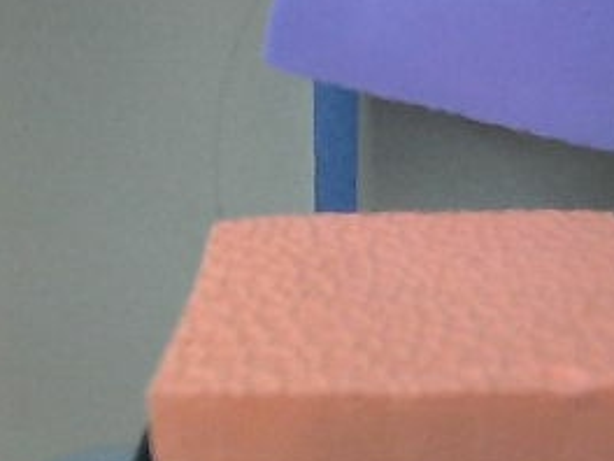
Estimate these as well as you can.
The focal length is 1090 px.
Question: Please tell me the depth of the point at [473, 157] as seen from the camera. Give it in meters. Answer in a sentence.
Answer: Measured from the camera, the point at [473, 157] is 0.241 m away.

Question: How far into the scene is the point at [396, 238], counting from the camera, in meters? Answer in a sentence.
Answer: The depth of the point at [396, 238] is 0.141 m.

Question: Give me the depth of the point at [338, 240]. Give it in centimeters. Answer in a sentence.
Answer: The distance from the camera to the point at [338, 240] is 14.2 cm.

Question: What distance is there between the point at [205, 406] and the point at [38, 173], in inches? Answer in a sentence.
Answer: The real-world distance between the point at [205, 406] and the point at [38, 173] is approximately 7.0 in.

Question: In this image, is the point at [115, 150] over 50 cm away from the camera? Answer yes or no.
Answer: No.

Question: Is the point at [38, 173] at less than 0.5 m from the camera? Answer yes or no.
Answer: Yes.

